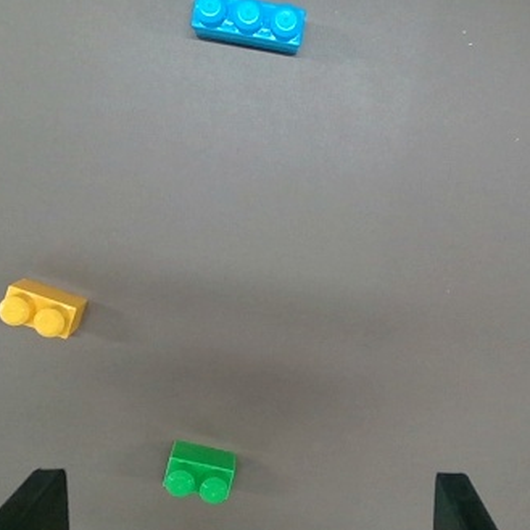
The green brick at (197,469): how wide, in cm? 6.4 centimeters
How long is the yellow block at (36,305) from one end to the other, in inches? 2.6 inches
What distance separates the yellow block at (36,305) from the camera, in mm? 551 millimeters
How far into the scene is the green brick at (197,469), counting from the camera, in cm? 58.5 centimeters
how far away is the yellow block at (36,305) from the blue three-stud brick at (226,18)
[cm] 30.0 centimeters
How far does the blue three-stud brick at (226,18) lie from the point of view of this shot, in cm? 52.8 centimeters
